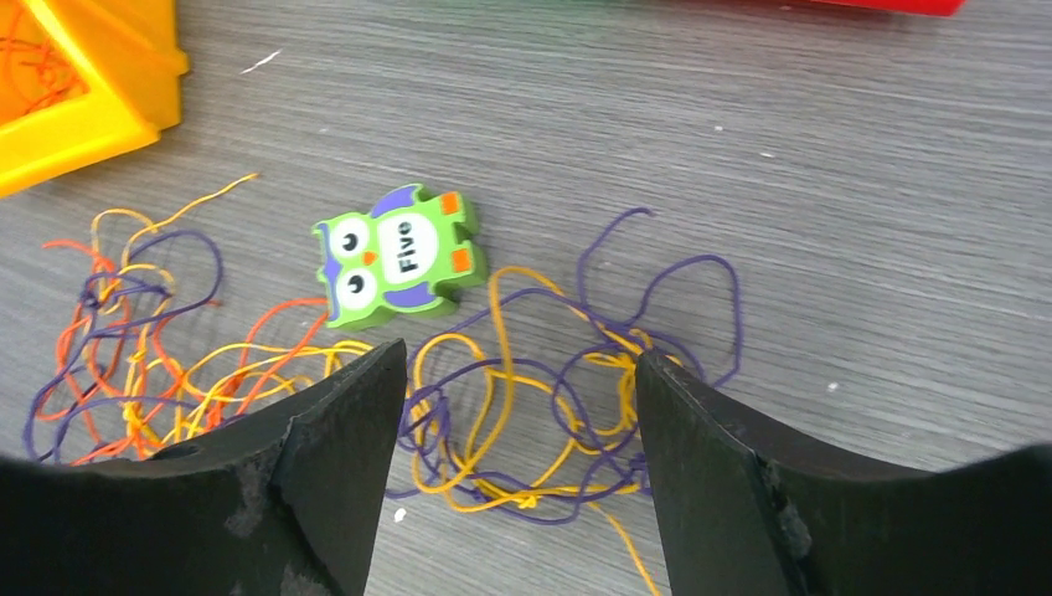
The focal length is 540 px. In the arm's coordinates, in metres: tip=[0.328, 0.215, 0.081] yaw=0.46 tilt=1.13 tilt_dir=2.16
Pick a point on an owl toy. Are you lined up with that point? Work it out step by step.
Owl toy: pixel (403, 255)
Where the gripper would land if lowered straight down: (561, 378)
Error right in the picture ≈ -0.063 m
Error up in the picture ≈ 0.050 m
Picture right, in the arm's axes = (cos(yaw), sin(yaw)) = (cos(0.46), sin(0.46)) = (0.896, 0.444)
Picture up, in the arm's axes = (-sin(yaw), cos(yaw)) = (-0.444, 0.896)
Move = error right · picture right + error up · picture up = -0.063 · (0.896, 0.444) + 0.050 · (-0.444, 0.896) = (-0.079, 0.017) m
Target = tip + move = (0.328, 0.215) + (-0.079, 0.017) = (0.249, 0.232) m
Length of the move = √((-0.079)² + 0.017²) = 0.081 m
Lined up (within 0.02 m)? 0.081 ≥ 0.02, so no
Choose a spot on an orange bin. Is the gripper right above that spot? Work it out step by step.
Orange bin: pixel (93, 58)
Where the gripper would land if lowered straight down: (561, 378)
Error right in the picture ≈ -0.200 m
Error up in the picture ≈ 0.141 m
Picture right, in the arm's axes = (cos(yaw), sin(yaw)) = (cos(0.46), sin(0.46)) = (0.896, 0.444)
Picture up, in the arm's axes = (-sin(yaw), cos(yaw)) = (-0.444, 0.896)
Move = error right · picture right + error up · picture up = -0.200 · (0.896, 0.444) + 0.141 · (-0.444, 0.896) = (-0.242, 0.038) m
Target = tip + move = (0.328, 0.215) + (-0.242, 0.038) = (0.086, 0.253) m
Length of the move = √((-0.242)² + 0.038²) = 0.245 m
Lined up (within 0.02 m)? 0.245 ≥ 0.02, so no
